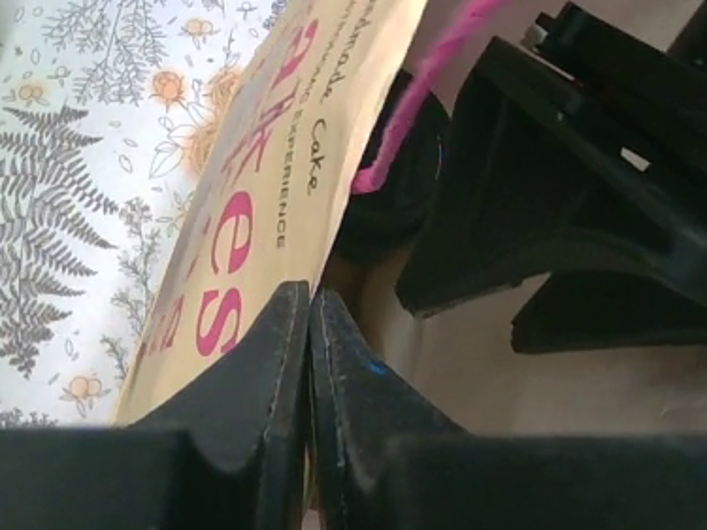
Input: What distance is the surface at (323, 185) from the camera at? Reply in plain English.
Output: Looks like 14.7 cm.
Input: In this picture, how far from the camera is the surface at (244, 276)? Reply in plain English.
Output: Its depth is about 16.3 cm.
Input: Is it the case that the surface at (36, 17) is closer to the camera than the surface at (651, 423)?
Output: No
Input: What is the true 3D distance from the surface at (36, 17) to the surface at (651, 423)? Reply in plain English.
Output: 40.4 cm or so.
